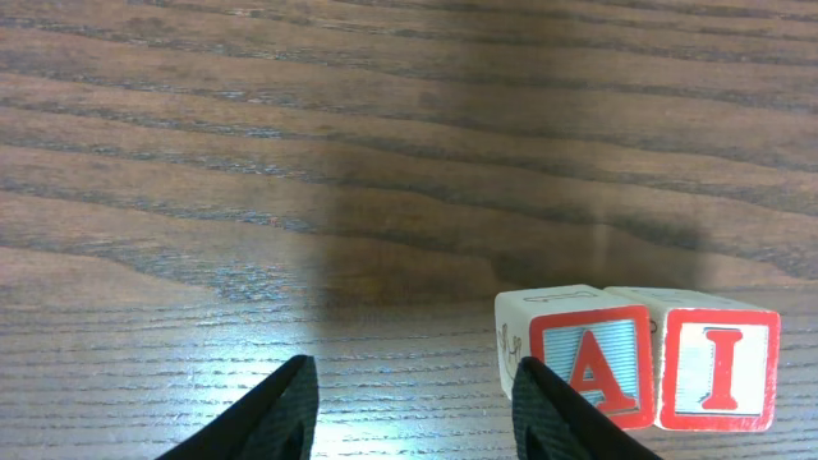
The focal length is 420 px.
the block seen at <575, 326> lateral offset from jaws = right: 39 mm
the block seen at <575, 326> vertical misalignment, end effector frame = up: 10 mm
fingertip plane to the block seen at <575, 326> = 6 mm
